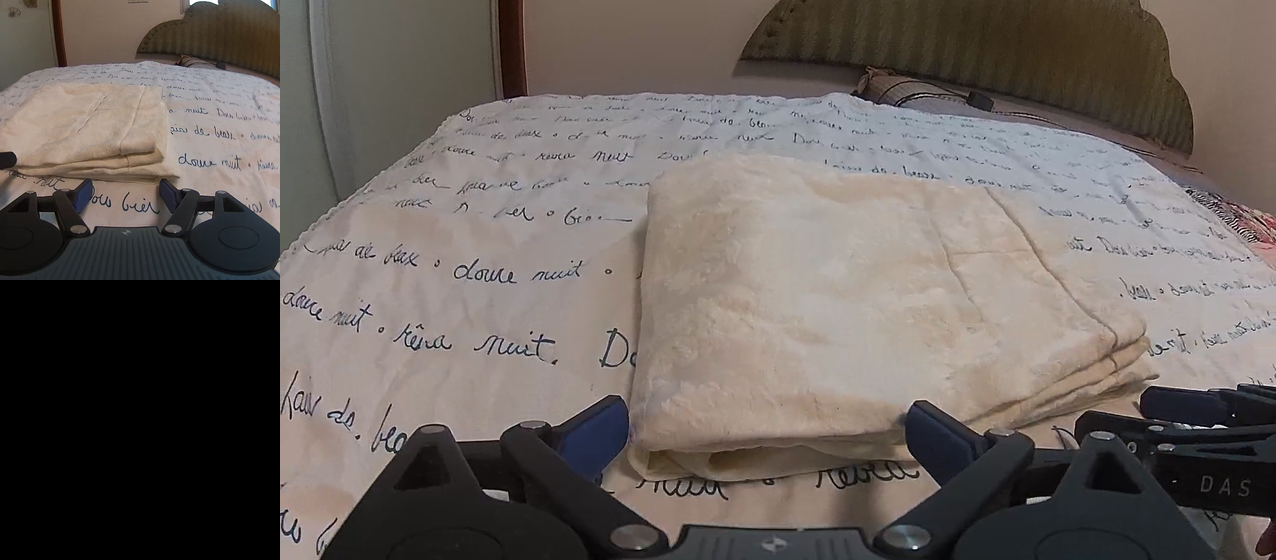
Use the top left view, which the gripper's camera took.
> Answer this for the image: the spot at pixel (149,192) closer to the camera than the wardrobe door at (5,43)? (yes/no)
Yes
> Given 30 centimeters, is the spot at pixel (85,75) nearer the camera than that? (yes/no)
No
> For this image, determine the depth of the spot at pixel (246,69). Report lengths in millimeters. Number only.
1160
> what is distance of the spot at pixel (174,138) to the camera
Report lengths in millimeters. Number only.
221
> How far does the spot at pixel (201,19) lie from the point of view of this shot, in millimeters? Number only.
981
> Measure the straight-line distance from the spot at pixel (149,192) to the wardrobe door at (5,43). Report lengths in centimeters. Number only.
121.5
